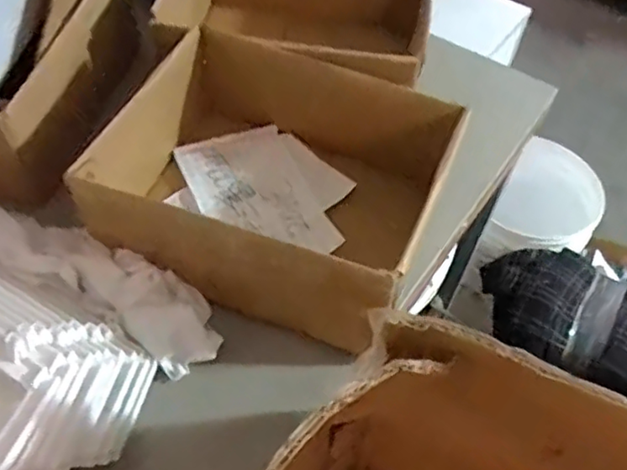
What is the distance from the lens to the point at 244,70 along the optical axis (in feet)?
2.370

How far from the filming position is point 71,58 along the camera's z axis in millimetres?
698

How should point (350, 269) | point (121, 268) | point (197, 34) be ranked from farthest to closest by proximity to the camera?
1. point (197, 34)
2. point (121, 268)
3. point (350, 269)

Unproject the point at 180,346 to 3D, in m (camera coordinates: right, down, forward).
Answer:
(-0.121, 0.101, 0.568)

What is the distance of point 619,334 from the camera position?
92.1cm

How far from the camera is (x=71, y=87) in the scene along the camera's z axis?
70.7 cm

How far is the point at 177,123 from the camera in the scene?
0.694 m

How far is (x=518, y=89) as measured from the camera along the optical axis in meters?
0.764

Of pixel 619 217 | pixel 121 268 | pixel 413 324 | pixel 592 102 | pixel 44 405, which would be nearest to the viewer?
pixel 413 324

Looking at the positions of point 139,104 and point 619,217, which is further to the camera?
point 619,217

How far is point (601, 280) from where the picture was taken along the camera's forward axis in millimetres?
1005

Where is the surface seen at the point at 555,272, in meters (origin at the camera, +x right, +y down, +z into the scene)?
(0.386, 0.061, 1.003)

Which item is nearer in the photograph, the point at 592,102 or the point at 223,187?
the point at 223,187

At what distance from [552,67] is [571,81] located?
94mm

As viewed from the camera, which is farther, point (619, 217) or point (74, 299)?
point (619, 217)

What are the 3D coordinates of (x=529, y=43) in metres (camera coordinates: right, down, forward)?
(0.790, -0.701, 2.329)

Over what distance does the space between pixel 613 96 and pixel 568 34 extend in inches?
15.19

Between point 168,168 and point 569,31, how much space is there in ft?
7.295

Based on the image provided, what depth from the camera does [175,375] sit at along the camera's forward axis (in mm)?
569

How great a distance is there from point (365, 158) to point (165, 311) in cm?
27.3

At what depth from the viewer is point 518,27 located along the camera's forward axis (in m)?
1.163

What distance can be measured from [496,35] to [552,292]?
1.596ft

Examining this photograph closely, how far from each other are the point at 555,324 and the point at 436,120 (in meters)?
0.439
